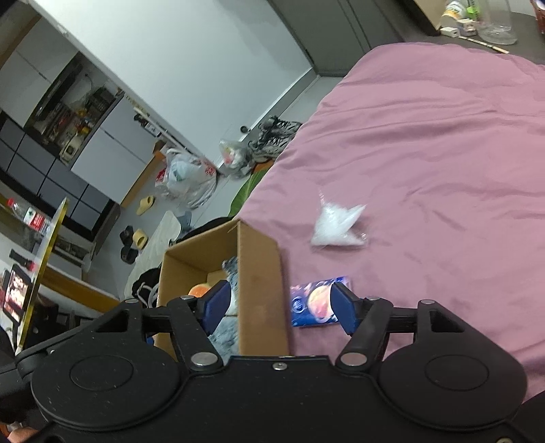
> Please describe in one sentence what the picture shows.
The picture shows a tilted view over a table with a pink cover, on which lie an open cardboard box, a small blue packet and a crumpled white item, with black gripper parts in the foreground and a kitchen area in the background.
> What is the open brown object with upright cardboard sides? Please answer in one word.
Box
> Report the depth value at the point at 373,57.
Its depth is about 45 cm.
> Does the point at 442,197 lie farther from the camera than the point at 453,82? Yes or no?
No
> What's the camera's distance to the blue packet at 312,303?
It's about 28 cm away.
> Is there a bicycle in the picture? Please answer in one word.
No
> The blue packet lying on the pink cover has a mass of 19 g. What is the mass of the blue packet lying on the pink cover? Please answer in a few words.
19 g
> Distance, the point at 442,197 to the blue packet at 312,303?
Around 20 cm.
